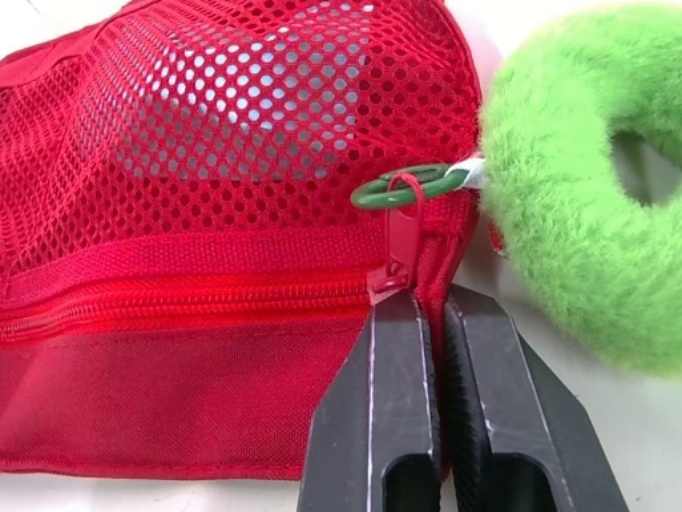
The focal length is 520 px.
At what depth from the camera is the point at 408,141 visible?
0.106 metres

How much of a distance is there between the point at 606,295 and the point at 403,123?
0.056 meters

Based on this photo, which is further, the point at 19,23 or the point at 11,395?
the point at 19,23

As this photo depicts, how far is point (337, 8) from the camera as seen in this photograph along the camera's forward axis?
12.6 centimetres

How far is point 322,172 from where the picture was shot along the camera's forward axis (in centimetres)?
11.0

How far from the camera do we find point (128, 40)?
0.151m

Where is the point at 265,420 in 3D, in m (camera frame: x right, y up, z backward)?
(-0.015, -0.032, -0.100)

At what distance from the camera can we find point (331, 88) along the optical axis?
0.370 feet

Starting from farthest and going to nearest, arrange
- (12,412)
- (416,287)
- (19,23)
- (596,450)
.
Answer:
(19,23) > (12,412) > (416,287) > (596,450)

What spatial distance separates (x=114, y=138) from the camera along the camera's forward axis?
0.446 ft

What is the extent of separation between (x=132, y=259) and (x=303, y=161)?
0.047 metres

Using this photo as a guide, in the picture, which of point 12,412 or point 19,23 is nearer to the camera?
point 12,412

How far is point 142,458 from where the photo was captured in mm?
107

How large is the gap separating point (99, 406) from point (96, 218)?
48 mm

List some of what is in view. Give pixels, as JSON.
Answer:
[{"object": "fluffy green ring", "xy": [625, 185]}]

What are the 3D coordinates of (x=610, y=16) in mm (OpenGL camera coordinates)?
(46, 40, -86)

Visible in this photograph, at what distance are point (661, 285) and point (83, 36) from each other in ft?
0.677

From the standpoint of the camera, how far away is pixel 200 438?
104 millimetres
